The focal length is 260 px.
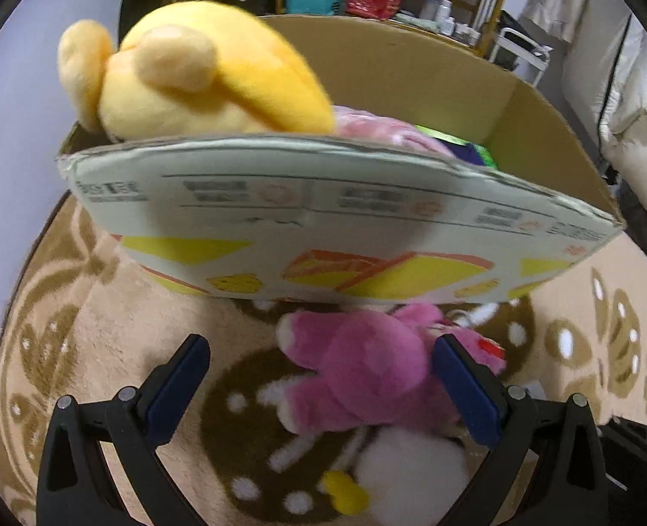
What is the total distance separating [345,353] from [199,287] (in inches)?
3.23

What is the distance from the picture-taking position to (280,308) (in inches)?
5.83

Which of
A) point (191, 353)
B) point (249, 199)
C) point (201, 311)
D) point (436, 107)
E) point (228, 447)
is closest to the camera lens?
point (249, 199)

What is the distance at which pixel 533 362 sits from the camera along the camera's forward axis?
5.72 inches

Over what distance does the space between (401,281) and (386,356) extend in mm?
33

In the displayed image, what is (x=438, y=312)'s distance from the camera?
14.3 centimetres

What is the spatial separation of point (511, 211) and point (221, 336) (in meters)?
0.147

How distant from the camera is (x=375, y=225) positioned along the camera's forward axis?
7.2 centimetres

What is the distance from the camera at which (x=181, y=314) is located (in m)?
0.140

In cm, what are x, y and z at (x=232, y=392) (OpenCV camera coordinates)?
(-5.0, 7.1, 12.6)

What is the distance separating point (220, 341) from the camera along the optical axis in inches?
5.40

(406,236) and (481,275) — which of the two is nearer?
(406,236)

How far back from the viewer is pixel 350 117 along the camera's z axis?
95 mm

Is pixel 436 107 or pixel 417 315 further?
pixel 436 107

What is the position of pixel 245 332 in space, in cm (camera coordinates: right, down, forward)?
(-4.3, 3.9, 14.1)

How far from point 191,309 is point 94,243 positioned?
0.422ft

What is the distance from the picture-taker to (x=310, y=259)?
0.094 meters

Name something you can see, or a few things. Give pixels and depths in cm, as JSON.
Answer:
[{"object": "big yellow plush", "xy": [196, 74], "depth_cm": 4.4}, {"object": "cardboard box", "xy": [326, 221], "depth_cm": 7.1}, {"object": "pink plush toy", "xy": [359, 366], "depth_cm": 10.1}]
